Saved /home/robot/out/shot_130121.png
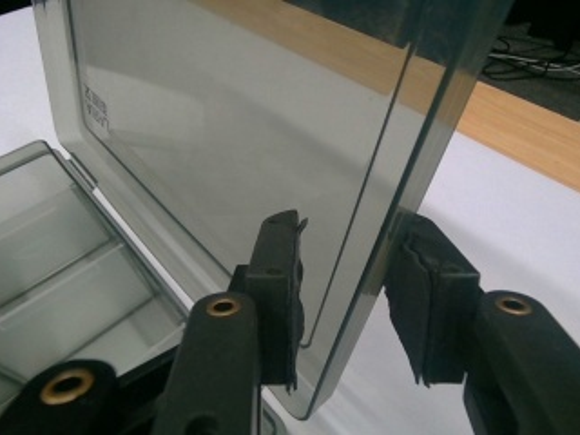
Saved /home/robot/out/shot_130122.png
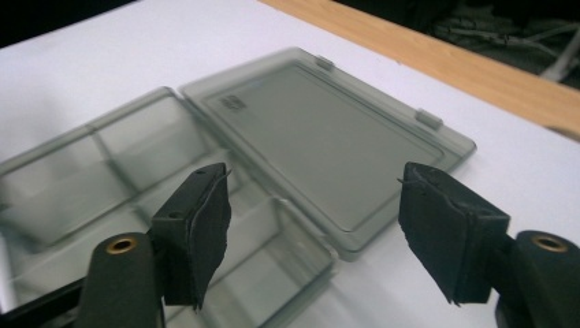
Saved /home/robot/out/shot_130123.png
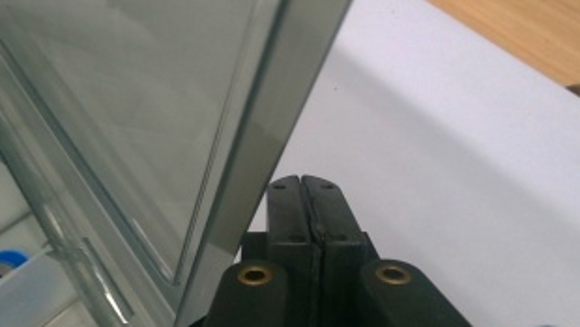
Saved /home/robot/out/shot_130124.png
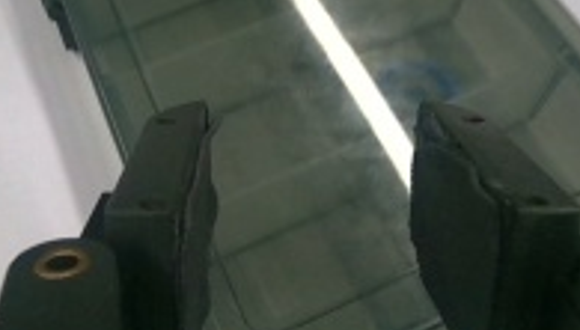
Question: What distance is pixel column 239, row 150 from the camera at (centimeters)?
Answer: 22.1 centimetres.

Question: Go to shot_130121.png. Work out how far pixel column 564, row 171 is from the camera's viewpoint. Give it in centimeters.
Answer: 25.7 centimetres.

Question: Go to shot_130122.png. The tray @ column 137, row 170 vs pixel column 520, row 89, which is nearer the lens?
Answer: The tray @ column 137, row 170.

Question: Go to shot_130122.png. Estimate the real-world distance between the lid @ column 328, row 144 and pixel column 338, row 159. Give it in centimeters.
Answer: 1.7 centimetres.

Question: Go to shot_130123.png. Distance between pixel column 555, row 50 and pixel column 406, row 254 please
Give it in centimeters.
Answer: 15.7 centimetres.

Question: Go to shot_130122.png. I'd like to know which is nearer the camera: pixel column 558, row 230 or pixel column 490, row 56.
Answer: Pixel column 558, row 230.

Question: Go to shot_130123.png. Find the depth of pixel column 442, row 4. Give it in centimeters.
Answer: 25.5 centimetres.

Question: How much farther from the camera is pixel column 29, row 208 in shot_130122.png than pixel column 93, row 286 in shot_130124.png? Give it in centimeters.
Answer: 11.1 centimetres.

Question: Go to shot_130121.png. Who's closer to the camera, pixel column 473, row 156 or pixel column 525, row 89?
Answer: Pixel column 473, row 156.

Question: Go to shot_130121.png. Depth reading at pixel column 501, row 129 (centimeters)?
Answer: 28.8 centimetres.

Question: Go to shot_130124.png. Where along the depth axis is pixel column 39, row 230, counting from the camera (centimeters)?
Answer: 20.9 centimetres.

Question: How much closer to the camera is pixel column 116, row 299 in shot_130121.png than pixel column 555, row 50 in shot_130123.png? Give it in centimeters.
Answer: 5.8 centimetres.

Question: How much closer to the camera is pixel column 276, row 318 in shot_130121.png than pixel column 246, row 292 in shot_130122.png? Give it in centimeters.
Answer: 10.0 centimetres.

